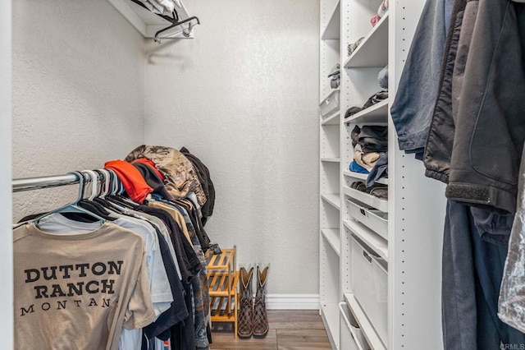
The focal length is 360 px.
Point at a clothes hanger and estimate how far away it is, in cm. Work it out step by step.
Pixel: (73, 204)
Opposite edges: (34, 223), (83, 195)
Apparent size = √((83 − 34)² + (223 − 195)²) = 56 px
Physical size ≈ 17.3 cm
Distance = focal length × physical size ÷ apparent size = 360 × 17.3 ÷ 56 = 111.2 cm
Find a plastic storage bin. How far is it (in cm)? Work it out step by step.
Pixel: (371, 287)
Opposite edges: (353, 236), (385, 343)
Apparent size = √((385 − 353)² + (343 − 236)²) = 112 px
Physical size ≈ 44.9 cm
Distance = focal length × physical size ÷ apparent size = 360 × 44.9 ÷ 112 = 144.3 cm
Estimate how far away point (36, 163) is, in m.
1.434
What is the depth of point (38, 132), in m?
1.450
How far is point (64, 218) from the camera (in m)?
1.170
